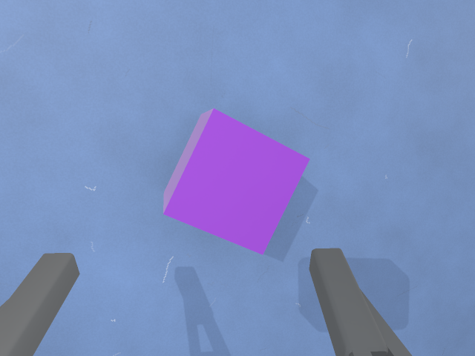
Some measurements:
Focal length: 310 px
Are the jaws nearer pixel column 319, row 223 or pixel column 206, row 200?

pixel column 206, row 200

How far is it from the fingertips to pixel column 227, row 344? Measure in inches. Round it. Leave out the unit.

4

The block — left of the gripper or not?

Nope.

